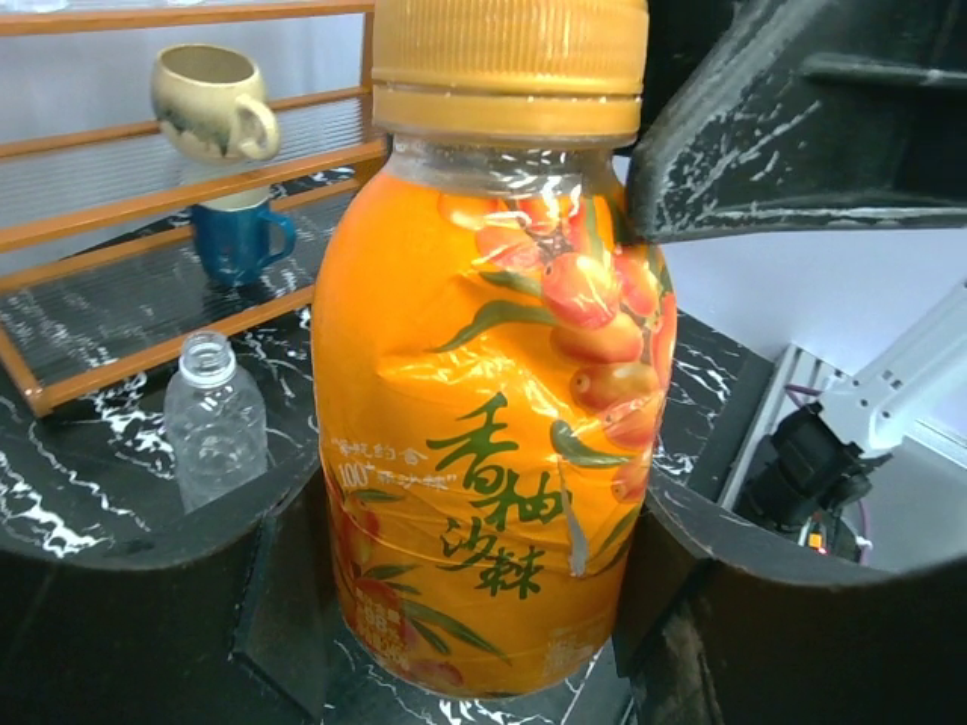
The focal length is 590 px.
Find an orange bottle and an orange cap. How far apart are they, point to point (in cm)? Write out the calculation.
Orange bottle: pixel (494, 313), depth ≈ 7.9 cm
Orange cap: pixel (472, 68), depth ≈ 7.3 cm
Offset across the image ≈ 3.0 cm
Depth offset = 7.9 - 7.3 = 0.6 cm
Total distance = √(offset across the image² + depth offset²) = √(3.0² + 0.6²) = 3.1 cm
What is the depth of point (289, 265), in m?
0.73
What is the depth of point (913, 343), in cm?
45.8
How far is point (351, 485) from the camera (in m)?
0.10
